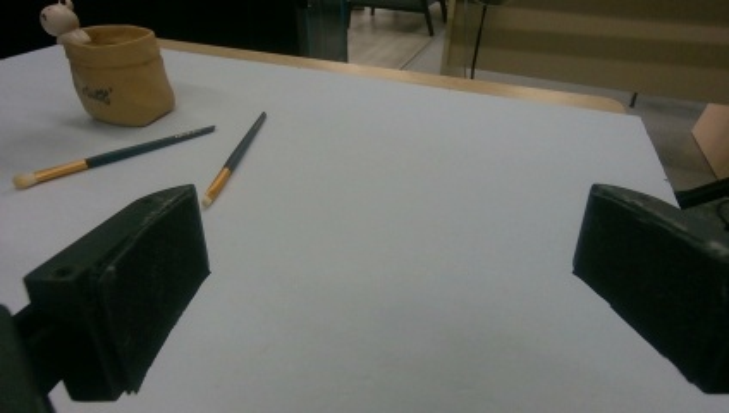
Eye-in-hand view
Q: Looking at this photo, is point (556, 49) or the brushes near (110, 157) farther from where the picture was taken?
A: point (556, 49)
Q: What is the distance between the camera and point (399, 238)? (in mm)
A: Maybe 243 mm.
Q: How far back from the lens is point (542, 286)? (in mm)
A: Roughly 210 mm from the viewpoint.
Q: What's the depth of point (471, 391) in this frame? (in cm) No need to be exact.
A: It's roughly 16 cm from the lens.
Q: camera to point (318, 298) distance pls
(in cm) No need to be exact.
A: It's about 21 cm away.
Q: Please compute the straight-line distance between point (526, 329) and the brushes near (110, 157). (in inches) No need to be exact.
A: Looks like 13 in.
